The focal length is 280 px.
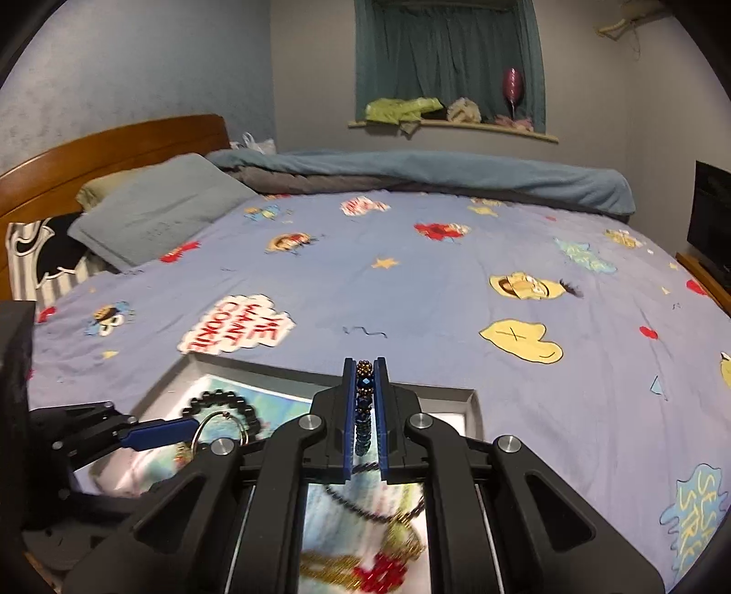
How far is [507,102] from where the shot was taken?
184.6cm

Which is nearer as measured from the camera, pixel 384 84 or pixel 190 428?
pixel 190 428

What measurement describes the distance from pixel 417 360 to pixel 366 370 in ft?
0.550

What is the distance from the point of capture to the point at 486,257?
47.5cm

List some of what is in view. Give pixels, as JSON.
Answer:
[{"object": "wooden headboard", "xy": [114, 141]}, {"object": "blue beaded bracelet", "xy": [364, 411]}]

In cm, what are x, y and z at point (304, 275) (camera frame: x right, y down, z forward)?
(-9.8, -4.1, 47.1)

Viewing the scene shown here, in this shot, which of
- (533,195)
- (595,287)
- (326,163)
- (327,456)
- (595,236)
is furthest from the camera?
(326,163)

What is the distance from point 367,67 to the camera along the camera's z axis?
1631 millimetres

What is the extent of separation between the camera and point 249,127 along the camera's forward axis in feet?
5.508

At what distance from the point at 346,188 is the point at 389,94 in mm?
1705

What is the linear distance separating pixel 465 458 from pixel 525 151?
2.279 m

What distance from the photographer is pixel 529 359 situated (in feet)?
0.829

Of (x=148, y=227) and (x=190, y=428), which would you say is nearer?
(x=190, y=428)

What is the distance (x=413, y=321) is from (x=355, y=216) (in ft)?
1.561

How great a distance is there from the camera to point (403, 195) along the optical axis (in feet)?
3.070

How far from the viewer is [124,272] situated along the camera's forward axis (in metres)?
0.519

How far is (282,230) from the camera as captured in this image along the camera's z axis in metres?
0.684

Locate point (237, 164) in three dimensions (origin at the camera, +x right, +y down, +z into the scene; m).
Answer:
(-0.576, -0.626, 1.106)
